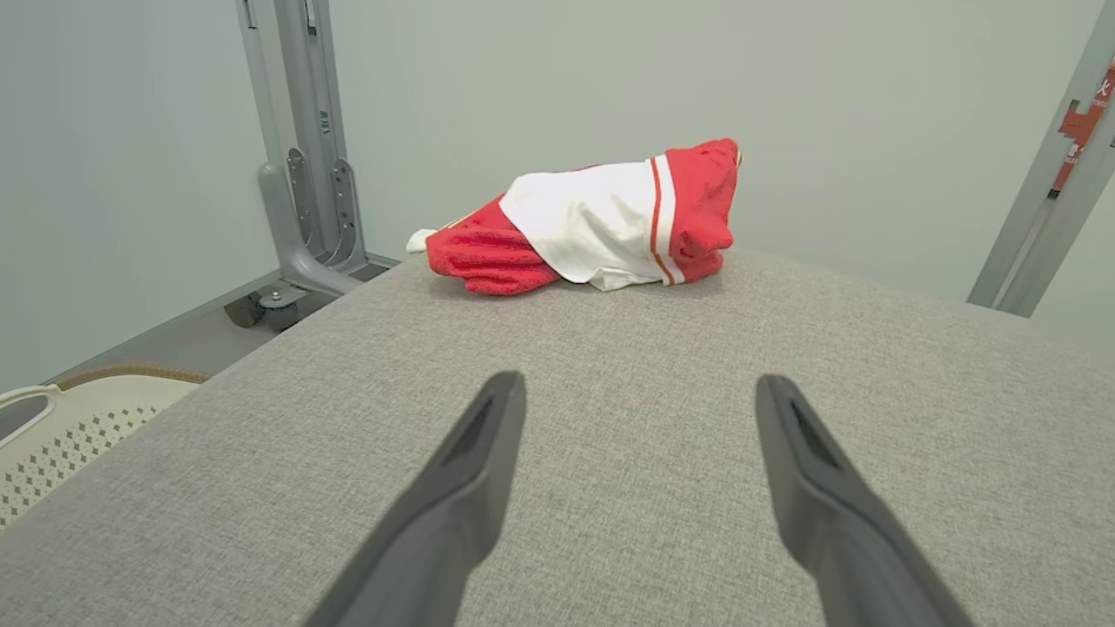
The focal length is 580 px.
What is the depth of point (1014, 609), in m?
0.22
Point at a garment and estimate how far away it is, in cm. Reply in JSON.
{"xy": [613, 228], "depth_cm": 37.4}
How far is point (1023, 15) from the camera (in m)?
0.58
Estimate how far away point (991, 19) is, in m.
0.59
